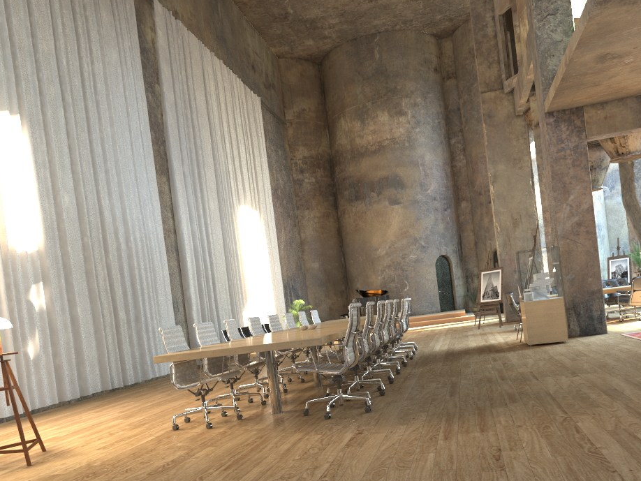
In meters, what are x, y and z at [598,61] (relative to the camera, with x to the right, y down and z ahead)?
(3.73, -2.37, 8.73)

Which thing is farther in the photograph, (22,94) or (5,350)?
(22,94)

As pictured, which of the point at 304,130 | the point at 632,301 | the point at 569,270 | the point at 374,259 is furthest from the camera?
the point at 304,130

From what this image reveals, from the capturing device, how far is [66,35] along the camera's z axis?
1124 centimetres

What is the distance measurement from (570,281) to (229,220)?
388 inches

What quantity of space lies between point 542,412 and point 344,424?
5.22 ft

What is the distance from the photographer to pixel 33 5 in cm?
1044

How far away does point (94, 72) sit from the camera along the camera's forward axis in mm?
11923

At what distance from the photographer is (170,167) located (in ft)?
48.0

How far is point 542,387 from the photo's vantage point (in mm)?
5768

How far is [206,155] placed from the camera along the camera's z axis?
54.7ft

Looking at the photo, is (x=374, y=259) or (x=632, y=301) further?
(x=374, y=259)

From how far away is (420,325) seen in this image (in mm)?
21800

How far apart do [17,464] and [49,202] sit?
18.6ft

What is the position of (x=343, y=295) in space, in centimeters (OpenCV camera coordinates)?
(102, 239, 2658)

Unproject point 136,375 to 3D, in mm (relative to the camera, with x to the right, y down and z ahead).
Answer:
(-3482, 2530, 11327)

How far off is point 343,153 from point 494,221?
990cm

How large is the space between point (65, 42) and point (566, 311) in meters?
9.81

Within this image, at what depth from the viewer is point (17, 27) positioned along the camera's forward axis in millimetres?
9950

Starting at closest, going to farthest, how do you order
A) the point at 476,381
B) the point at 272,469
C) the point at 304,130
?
the point at 272,469, the point at 476,381, the point at 304,130

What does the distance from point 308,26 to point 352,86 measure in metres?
2.94

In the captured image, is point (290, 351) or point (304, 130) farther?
point (304, 130)

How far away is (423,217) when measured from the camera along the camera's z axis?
24.9 metres
